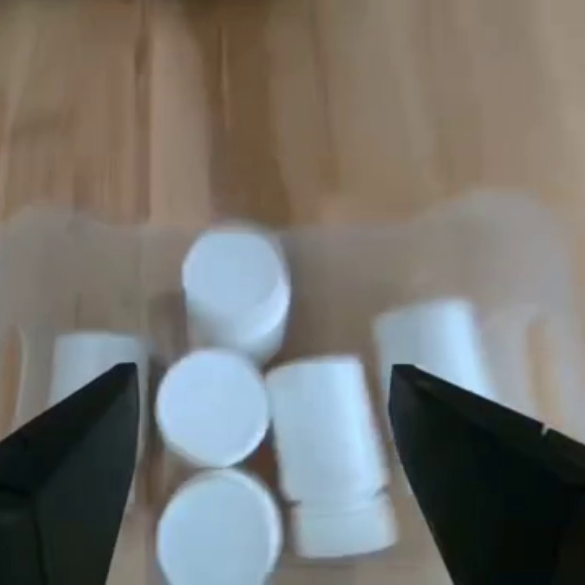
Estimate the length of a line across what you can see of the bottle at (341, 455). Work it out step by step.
Physical size ≈ 3.9 cm
Edge pixels: (277, 466), (380, 449)
Apparent size = √((380 − 277)² + (466 − 449)²) = 104 px
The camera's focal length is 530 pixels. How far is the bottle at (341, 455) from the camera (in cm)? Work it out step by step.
Distance = focal length × physical size ÷ apparent size = 530 × 3.9 ÷ 104 = 19.9 cm
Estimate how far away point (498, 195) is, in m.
0.261
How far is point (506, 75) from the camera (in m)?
0.283
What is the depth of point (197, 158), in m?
0.285
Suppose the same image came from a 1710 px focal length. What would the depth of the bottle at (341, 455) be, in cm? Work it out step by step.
Distance = focal length × physical size ÷ apparent size = 1710 × 3.9 ÷ 104 = 64.1 cm
